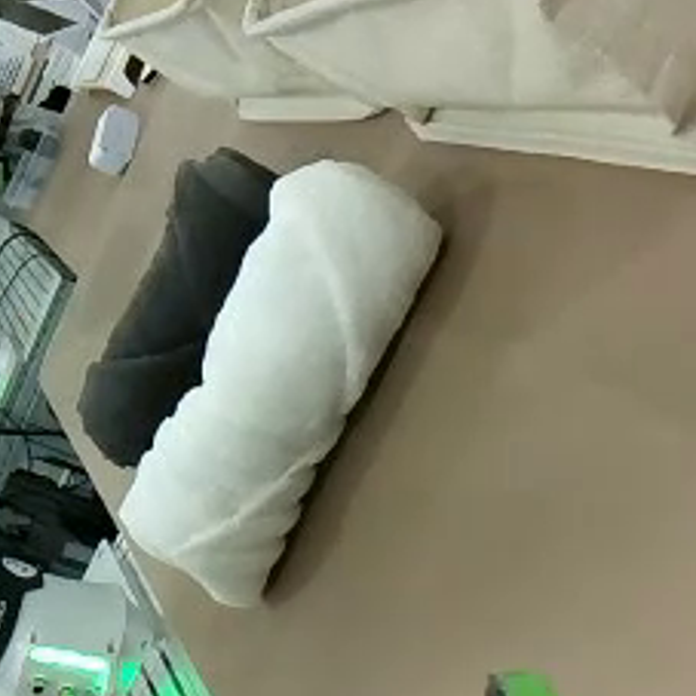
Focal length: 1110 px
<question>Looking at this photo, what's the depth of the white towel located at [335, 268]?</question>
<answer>493 millimetres.</answer>
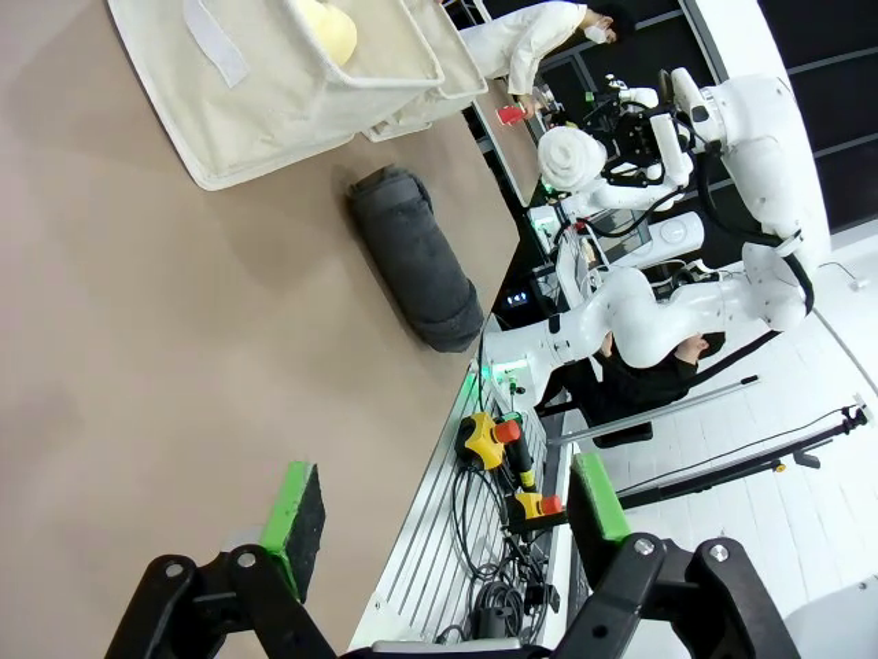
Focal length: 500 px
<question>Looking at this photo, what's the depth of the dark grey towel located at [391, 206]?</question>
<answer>474 millimetres.</answer>
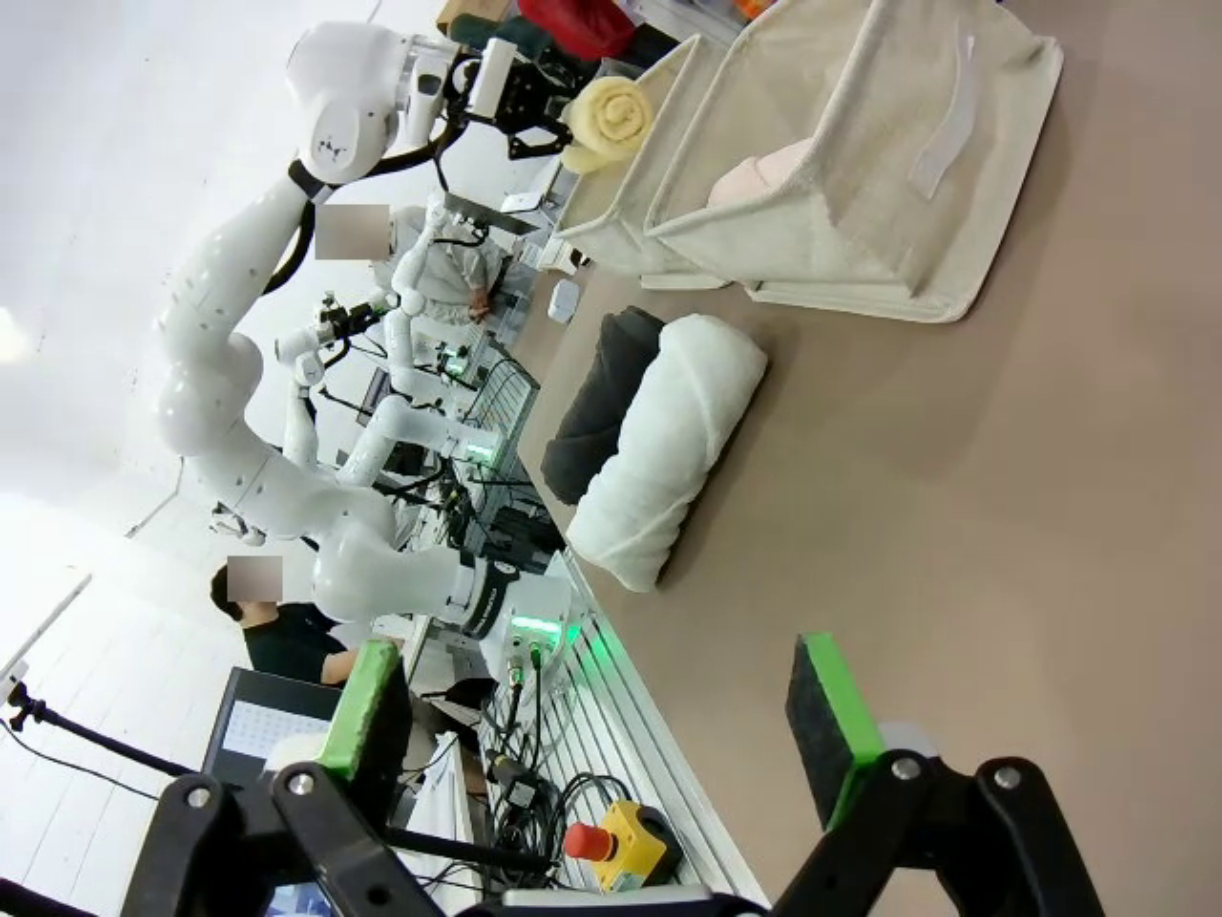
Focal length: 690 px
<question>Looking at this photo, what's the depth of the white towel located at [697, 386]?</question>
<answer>494 millimetres.</answer>
